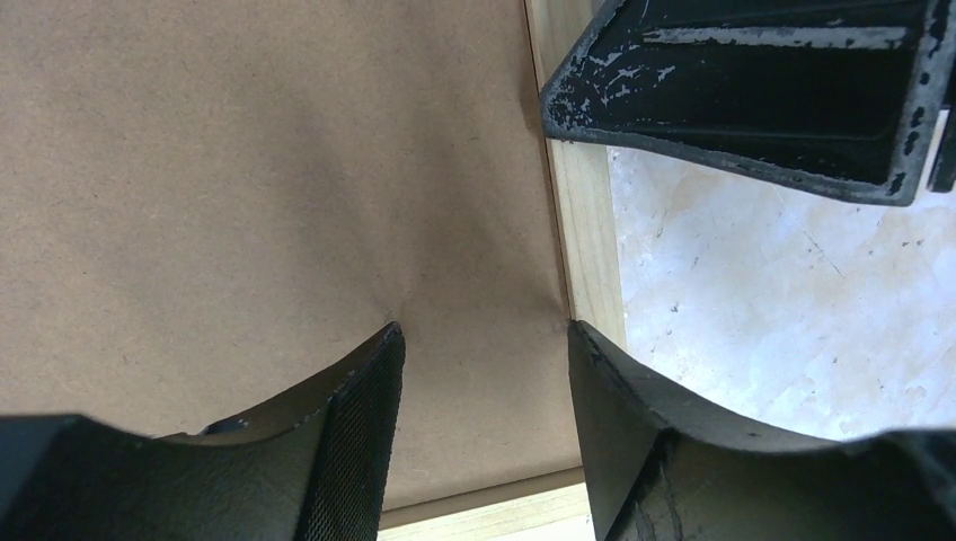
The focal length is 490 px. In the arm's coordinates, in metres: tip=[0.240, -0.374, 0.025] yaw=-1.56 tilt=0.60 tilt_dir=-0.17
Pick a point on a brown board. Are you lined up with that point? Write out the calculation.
Brown board: pixel (273, 177)
Where the gripper would land if lowered vertically: (483, 324)
Gap right in the picture ≈ -0.059 m
Gap up in the picture ≈ 0.048 m
Picture right, in the arm's axes = (cos(yaw), sin(yaw)) = (cos(-1.56), sin(-1.56)) = (0.011, -1.000)
Picture up, in the arm's axes = (-sin(yaw), cos(yaw)) = (1.000, 0.011)
Move = gap right × picture right + gap up × picture up = -0.059 × (0.011, -1.000) + 0.048 × (1.000, 0.011) = (0.047, 0.060) m
Goal = tip + move = (0.240, -0.374) + (0.047, 0.060) = (0.287, -0.314) m
Length of the move = √(0.047² + 0.060²) = 0.076 m
Lined up (within 0.02 m)? 0.076 ≥ 0.02, so no
